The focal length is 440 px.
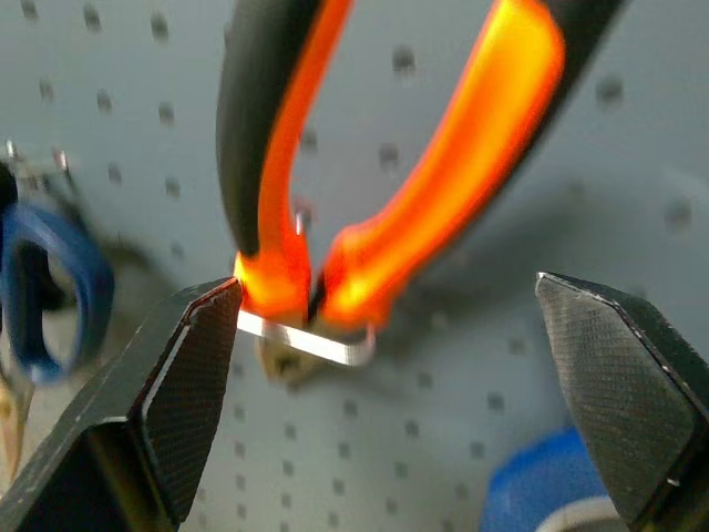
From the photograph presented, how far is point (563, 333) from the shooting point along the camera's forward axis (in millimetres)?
91

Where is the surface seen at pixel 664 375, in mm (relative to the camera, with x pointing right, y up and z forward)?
(47, -17, 63)

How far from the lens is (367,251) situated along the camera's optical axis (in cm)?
10.2

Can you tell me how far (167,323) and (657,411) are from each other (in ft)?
0.254

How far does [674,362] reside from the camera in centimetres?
6.3

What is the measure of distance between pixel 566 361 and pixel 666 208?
63mm

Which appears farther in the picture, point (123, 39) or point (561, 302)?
point (123, 39)

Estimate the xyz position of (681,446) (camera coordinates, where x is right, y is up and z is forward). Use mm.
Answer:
(47, -26, 59)

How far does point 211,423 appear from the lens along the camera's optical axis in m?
0.080

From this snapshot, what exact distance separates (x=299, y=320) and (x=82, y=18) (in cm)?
12.7

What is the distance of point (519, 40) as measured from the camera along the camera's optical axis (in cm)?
5.9

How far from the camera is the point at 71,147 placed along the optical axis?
0.544 feet

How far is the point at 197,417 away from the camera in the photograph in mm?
74

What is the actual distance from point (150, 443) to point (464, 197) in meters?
0.068

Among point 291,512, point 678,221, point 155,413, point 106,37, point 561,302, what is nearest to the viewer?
point 155,413

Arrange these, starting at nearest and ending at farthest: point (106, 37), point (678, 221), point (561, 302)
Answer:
point (561, 302), point (678, 221), point (106, 37)

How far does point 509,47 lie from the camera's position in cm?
6.0

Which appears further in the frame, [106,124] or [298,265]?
[106,124]

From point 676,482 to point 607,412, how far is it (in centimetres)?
1.5

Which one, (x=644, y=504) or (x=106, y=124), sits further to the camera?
(x=106, y=124)

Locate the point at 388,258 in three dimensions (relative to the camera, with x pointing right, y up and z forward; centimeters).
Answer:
(1.0, 0.1, 9.9)

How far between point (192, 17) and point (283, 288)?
0.095 m

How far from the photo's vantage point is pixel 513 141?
0.073 metres
